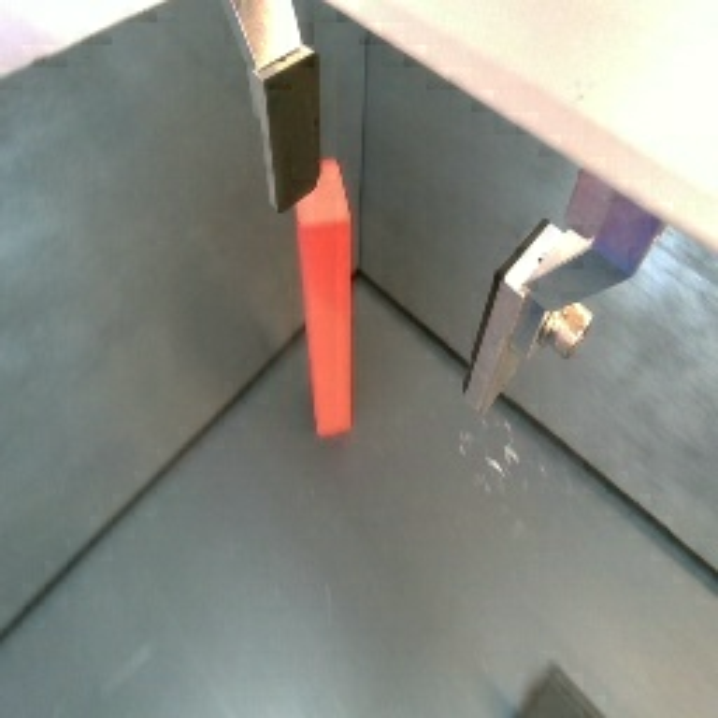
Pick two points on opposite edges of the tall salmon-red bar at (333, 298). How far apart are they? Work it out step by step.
Actual span ~ 2.6 cm
Opposite edges: (305, 299), (350, 298)
Apparent span = sqrt((350 - 305)**2 + (299 - 298)**2) = 45 px
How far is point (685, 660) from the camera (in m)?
0.26
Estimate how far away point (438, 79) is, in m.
0.37
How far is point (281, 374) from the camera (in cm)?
36.5
